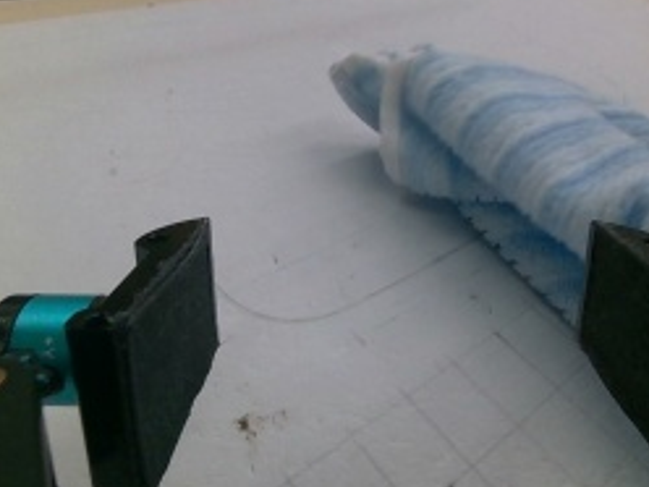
Operator: what is distance of point <372, 213> to the camera
I need it in inches. Reply in plain English.
Robot: 8.3 in, roughly.
Operator: Give me the depth of the folded towel at <574, 163>. I need it in inches. Reply in plain English.
Robot: The folded towel at <574, 163> sits about 7.1 in away.
Operator: How long would a straight line from point <477, 302> to point <427, 153> be (inches)? Reply in plain English.
Robot: About 2.2 in.
